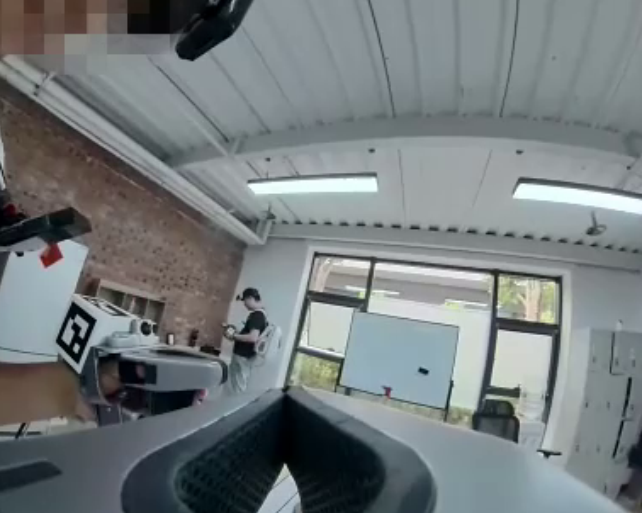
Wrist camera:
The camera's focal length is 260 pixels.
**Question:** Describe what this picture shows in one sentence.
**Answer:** A tilted wide-angle view from a gripper shows a bright room with a whiteboard in front of large windows, a person in a dark cap standing near the wall, and robotic equipment on the left.

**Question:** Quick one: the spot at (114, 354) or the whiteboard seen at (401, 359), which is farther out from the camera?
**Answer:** the whiteboard seen at (401, 359)

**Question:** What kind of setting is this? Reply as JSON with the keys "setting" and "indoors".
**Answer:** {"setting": "workshop or lab-like room", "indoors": true}

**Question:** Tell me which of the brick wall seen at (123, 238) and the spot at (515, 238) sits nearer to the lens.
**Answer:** the brick wall seen at (123, 238)

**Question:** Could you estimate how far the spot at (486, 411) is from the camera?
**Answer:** 2.01 m

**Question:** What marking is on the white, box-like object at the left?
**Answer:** It has a black and white square marker, like a fiducial tag.

